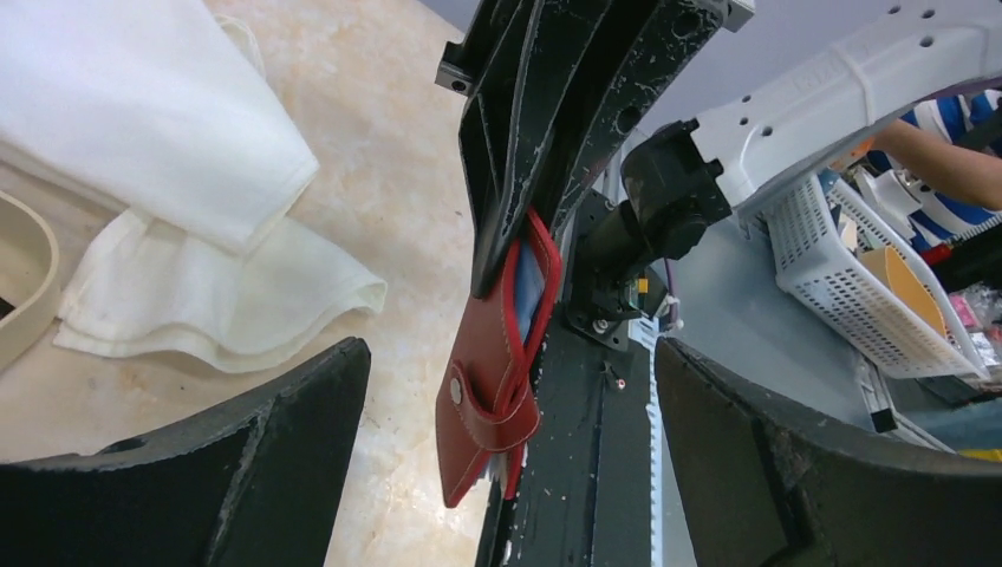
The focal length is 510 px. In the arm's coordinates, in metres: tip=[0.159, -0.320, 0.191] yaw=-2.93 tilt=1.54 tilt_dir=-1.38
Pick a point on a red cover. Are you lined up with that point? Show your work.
Red cover: at (485, 404)
Where the gripper would land if lowered vertically: (344, 500)
Gap right in the image ≈ 0.010 m
Gap up in the image ≈ -0.001 m
Image right, in the arm's axes = (cos(yaw), sin(yaw)) = (cos(-2.93), sin(-2.93)) = (-0.978, -0.210)
Image up, in the arm's axes = (-sin(yaw), cos(yaw)) = (0.210, -0.978)
Move = gap right × image right + gap up × image up = 0.010 × (-0.978, -0.210) + (-0.001) × (0.210, -0.978) = (-0.010, -0.001) m
Goal = tip + move = (0.159, -0.320) + (-0.010, -0.001) = (0.149, -0.321) m
Distance to move = √((-0.010)² + (-0.001)²) = 0.010 m
Lined up (within 0.02 m)? 0.010 < 0.02, so yes
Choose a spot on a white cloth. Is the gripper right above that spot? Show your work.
White cloth: at (144, 118)
Where the gripper would land if lowered vertically: (344, 500)
Gap right in the image ≈ -0.163 m
Gap up in the image ≈ 0.176 m
Image right, in the arm's axes = (cos(yaw), sin(yaw)) = (cos(-2.93), sin(-2.93)) = (-0.978, -0.210)
Image up, in the arm's axes = (-sin(yaw), cos(yaw)) = (0.210, -0.978)
Move = gap right × image right + gap up × image up = -0.163 × (-0.978, -0.210) + 0.176 × (0.210, -0.978) = (0.196, -0.138) m
Goal = tip + move = (0.159, -0.320) + (0.196, -0.138) = (0.355, -0.458) m
Distance to move = √(0.196² + (-0.138)²) = 0.240 m
Lined up (within 0.02 m)? 0.240 ≥ 0.02, so no
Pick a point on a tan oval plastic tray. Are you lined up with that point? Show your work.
Tan oval plastic tray: at (30, 248)
Where the gripper would land if lowered vertically: (344, 500)
Gap right in the image ≈ -0.173 m
Gap up in the image ≈ 0.081 m
Image right, in the arm's axes = (cos(yaw), sin(yaw)) = (cos(-2.93), sin(-2.93)) = (-0.978, -0.210)
Image up, in the arm's axes = (-sin(yaw), cos(yaw)) = (0.210, -0.978)
Move = gap right × image right + gap up × image up = -0.173 × (-0.978, -0.210) + 0.081 × (0.210, -0.978) = (0.186, -0.043) m
Goal = tip + move = (0.159, -0.320) + (0.186, -0.043) = (0.345, -0.363) m
Distance to move = √(0.186² + (-0.043)²) = 0.191 m
Lined up (within 0.02 m)? 0.191 ≥ 0.02, so no
